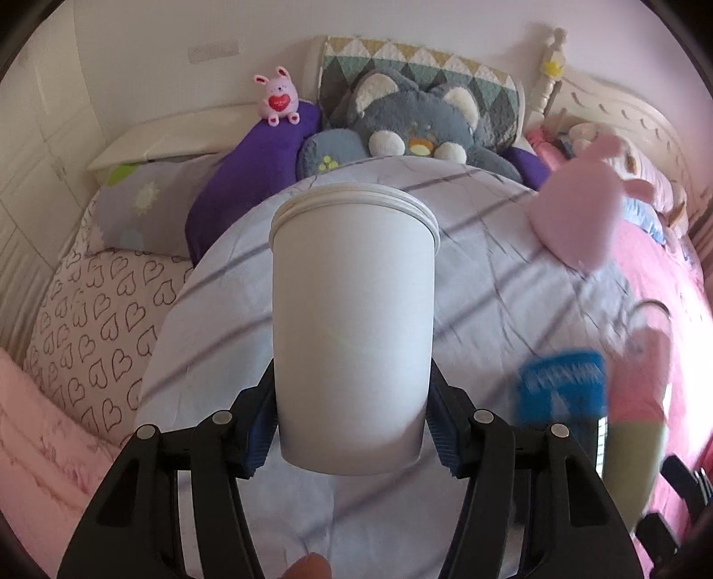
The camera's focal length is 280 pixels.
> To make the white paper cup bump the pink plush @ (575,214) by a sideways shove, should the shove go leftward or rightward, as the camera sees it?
rightward
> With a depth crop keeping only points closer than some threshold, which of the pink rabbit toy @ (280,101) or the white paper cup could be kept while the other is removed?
the white paper cup
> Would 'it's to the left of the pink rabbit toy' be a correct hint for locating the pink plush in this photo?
no
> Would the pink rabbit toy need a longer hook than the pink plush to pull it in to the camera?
yes
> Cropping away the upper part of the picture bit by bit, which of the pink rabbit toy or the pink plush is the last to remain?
the pink plush
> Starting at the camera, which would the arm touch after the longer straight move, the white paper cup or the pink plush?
the pink plush
